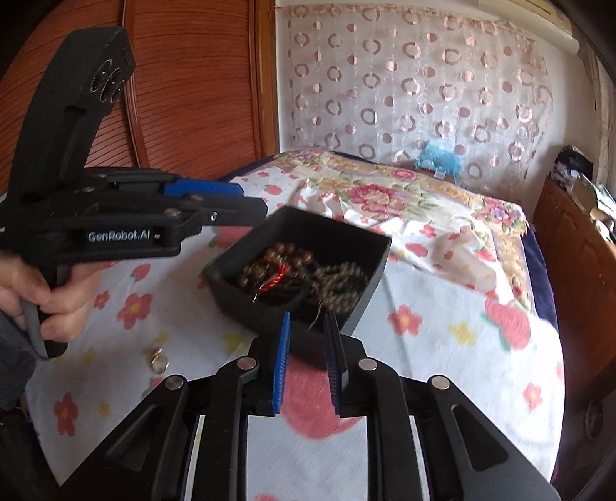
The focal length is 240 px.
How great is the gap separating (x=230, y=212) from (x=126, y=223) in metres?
0.062

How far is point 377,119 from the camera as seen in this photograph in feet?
5.318

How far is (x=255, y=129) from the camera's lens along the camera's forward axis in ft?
3.803

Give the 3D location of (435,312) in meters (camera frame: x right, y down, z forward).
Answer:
(0.131, 0.054, 0.214)

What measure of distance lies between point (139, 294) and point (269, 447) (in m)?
0.229

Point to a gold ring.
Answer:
(159, 360)

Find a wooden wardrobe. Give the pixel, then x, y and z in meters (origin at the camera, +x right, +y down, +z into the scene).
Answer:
(184, 96), at (-0.505, -0.672, 0.707)

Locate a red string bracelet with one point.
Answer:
(274, 279)

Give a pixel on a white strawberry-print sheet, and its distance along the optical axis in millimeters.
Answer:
(442, 308), 216 millimeters

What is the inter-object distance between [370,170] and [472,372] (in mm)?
1209

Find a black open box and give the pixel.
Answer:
(339,238)

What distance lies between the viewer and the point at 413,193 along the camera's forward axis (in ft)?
3.332

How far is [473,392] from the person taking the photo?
144mm

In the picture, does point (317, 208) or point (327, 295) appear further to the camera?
point (317, 208)

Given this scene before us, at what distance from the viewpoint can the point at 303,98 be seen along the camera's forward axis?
5.867 feet

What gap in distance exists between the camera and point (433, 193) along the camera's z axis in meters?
1.015

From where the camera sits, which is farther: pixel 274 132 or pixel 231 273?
pixel 274 132

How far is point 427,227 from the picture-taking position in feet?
2.635

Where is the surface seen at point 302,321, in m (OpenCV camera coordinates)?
(-0.004, 0.054, 0.204)

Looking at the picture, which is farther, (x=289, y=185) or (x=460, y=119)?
(x=460, y=119)

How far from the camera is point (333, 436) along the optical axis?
0.136 metres

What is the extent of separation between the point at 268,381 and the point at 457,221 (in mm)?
1032
